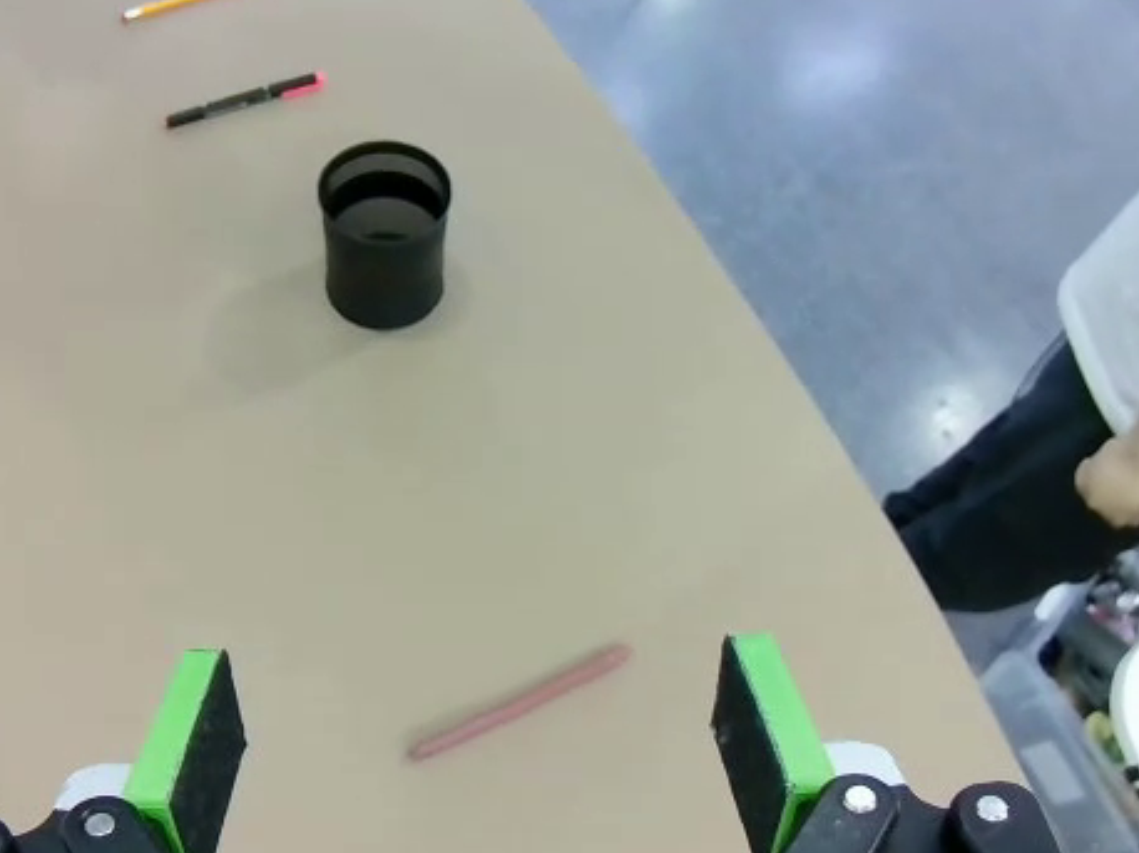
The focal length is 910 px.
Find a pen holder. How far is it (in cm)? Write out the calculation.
Pixel: (381, 187)
Opposite edges: (384, 142), (384, 329)
Size in the image = 329 - 142 = 187 px
Physical size ≈ 12.3 cm
Depth = focal length · physical size / size in the image = 910 · 12.3 / 187 = 59.9 cm
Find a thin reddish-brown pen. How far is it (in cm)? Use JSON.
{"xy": [608, 657], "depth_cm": 51.4}
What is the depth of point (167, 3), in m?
0.740
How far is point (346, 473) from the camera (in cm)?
55.8
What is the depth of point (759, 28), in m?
2.219
